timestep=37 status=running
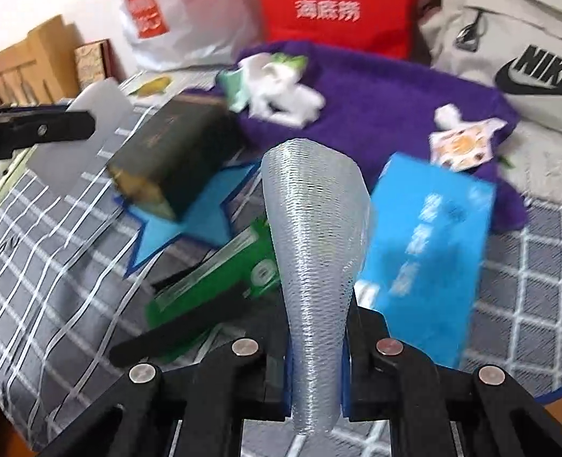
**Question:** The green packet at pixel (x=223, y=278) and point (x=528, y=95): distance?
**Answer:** 405 mm

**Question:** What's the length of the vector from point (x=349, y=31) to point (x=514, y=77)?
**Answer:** 238 mm

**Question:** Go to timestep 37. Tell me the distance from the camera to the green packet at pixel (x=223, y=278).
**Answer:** 239 mm

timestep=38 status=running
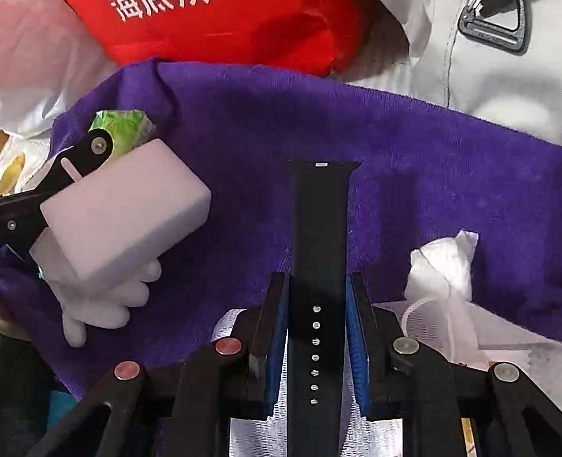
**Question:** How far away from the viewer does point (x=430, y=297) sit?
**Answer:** 121 mm

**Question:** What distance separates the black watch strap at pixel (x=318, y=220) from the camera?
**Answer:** 122 mm

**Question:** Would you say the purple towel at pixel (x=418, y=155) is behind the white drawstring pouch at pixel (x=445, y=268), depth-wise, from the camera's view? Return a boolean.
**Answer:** true

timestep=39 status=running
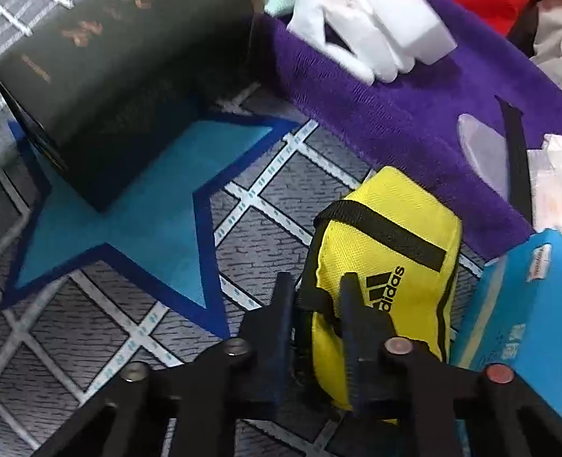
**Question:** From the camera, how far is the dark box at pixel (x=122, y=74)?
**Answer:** 101 mm

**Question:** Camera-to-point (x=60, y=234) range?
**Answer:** 132 mm

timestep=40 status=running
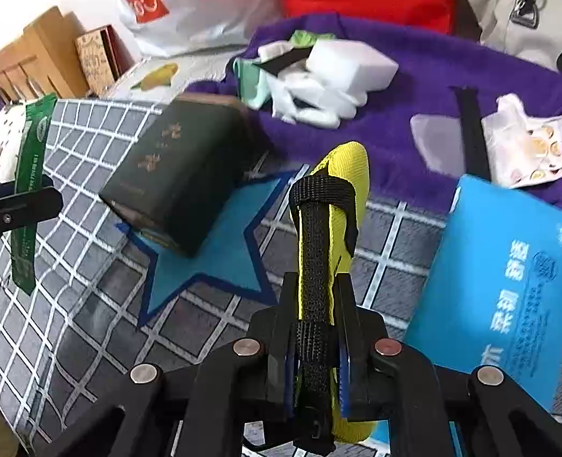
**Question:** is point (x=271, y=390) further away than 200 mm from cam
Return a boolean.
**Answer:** false

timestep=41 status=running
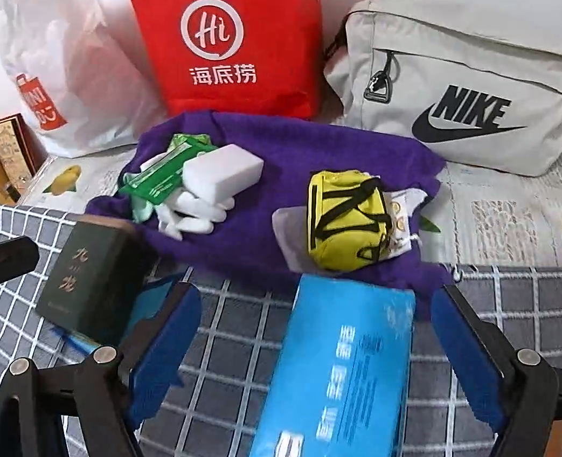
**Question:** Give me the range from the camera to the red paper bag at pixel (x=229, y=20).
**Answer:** 330 mm

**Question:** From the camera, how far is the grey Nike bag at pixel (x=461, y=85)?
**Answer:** 306 mm

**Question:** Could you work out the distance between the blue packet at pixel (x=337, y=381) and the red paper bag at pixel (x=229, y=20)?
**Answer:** 379 mm

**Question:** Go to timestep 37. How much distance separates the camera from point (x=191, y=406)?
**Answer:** 58 mm

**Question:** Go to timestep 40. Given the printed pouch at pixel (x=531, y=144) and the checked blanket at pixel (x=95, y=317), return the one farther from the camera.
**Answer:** the checked blanket

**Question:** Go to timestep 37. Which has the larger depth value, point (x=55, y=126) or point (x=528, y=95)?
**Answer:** point (x=528, y=95)

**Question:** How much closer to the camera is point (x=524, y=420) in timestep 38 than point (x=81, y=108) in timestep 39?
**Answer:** 46 mm

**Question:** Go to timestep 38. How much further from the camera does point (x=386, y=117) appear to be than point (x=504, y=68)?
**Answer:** 46 mm

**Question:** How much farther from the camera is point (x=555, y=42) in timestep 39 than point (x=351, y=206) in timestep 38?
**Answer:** 43 mm

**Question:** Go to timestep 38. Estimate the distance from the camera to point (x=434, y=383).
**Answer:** 64 mm

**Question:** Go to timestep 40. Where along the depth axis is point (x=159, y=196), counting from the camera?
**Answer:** 216 mm

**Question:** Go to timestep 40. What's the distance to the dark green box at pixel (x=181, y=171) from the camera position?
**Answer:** 225 mm

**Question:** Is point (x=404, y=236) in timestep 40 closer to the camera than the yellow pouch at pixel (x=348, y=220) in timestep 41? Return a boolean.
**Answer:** true

